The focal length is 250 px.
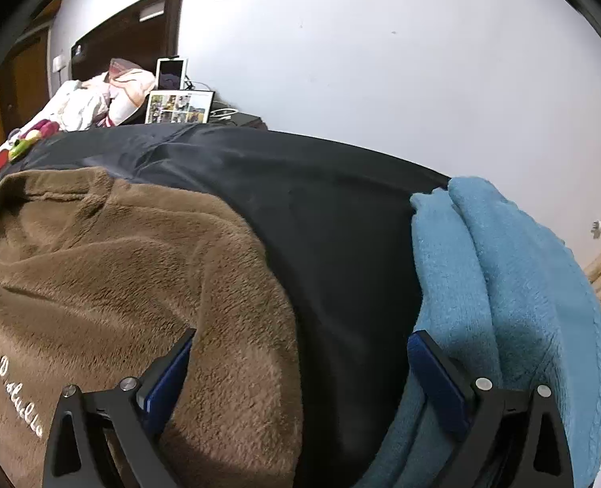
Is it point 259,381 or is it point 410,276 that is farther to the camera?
point 410,276

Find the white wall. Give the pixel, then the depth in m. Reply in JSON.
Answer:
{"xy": [385, 68], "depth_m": 0.541}

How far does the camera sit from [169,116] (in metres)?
0.621

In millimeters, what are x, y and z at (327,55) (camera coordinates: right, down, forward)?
(75, -577, 583)

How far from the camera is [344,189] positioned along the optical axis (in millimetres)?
222

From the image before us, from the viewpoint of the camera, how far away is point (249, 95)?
775 mm

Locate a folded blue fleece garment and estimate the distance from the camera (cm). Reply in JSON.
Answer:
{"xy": [505, 284], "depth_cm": 9.3}

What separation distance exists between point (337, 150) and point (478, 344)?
25.5cm

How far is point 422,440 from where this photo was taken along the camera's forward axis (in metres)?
0.066

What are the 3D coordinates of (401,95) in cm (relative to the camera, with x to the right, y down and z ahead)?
(28.5, -43.5, 57.2)

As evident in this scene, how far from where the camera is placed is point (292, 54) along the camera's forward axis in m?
0.618

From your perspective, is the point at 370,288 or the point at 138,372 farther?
the point at 370,288

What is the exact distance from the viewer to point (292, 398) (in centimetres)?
8.0

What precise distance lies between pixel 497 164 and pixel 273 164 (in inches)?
27.73

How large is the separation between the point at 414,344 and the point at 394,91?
2.355 feet

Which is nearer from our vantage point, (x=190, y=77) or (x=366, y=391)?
(x=366, y=391)

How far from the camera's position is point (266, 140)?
0.271 metres

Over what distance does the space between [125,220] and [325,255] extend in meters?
0.140

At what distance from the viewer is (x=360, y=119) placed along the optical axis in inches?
26.73
